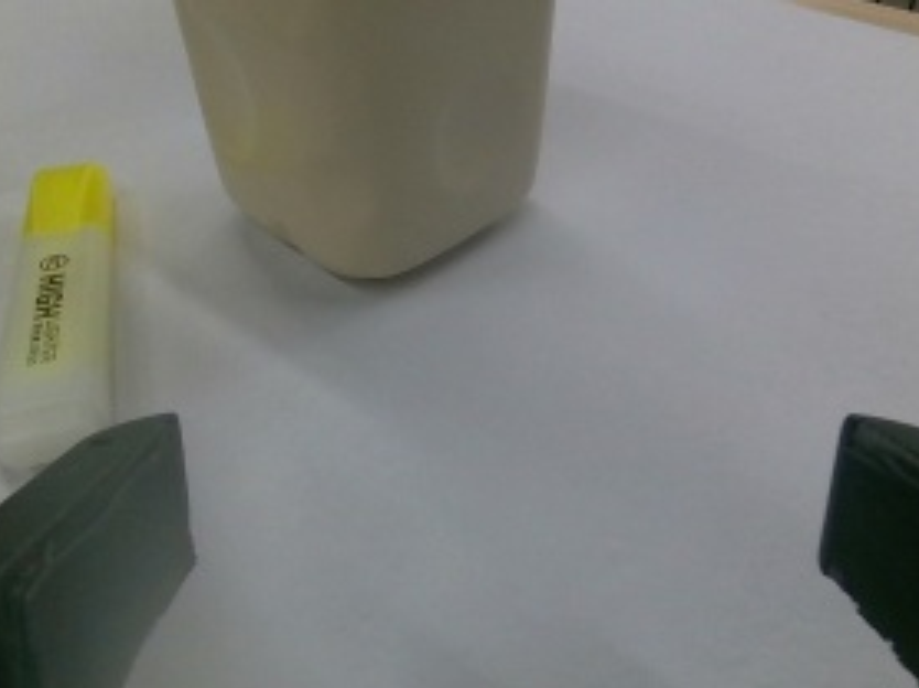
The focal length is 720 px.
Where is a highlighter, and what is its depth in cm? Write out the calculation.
Location: (54, 325)
Edges: (5, 318), (111, 323)
Size in the image = √((111 − 5)² + (323 − 318)²) = 106 px
Physical size ≈ 2.6 cm
Depth = focal length × physical size ÷ size in the image = 720 × 2.6 ÷ 106 = 17.7 cm
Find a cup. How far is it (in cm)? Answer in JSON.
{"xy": [378, 133], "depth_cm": 16.7}
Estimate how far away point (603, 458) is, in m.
0.16
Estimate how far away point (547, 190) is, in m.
0.24
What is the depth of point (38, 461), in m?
0.16
